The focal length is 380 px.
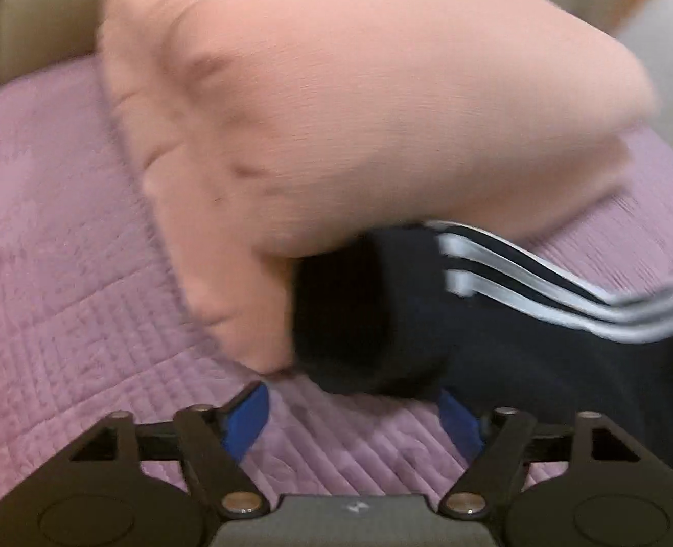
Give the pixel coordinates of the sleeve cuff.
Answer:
(368, 315)

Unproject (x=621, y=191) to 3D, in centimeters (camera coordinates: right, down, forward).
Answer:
(42.7, -13.3, 45.1)

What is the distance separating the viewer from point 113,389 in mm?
176

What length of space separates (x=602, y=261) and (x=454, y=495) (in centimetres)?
37.9

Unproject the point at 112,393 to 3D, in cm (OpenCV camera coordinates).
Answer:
(-12.3, 6.2, 17.4)

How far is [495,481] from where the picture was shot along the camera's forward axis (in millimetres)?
62

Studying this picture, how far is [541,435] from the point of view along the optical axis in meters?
0.082

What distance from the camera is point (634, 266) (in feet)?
1.122

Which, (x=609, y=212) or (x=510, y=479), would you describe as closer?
(x=510, y=479)

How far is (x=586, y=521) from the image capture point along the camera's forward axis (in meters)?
0.043

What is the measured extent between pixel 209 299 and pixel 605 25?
1937 mm

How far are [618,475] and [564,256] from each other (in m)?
0.314

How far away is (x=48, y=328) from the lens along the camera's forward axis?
0.611ft

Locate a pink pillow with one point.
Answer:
(358, 105)

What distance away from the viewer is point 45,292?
0.200m

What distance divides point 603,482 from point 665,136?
1.863 meters

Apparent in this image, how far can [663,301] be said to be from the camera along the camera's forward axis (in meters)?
0.246

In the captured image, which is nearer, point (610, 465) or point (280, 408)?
point (610, 465)

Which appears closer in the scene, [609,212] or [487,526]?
[487,526]
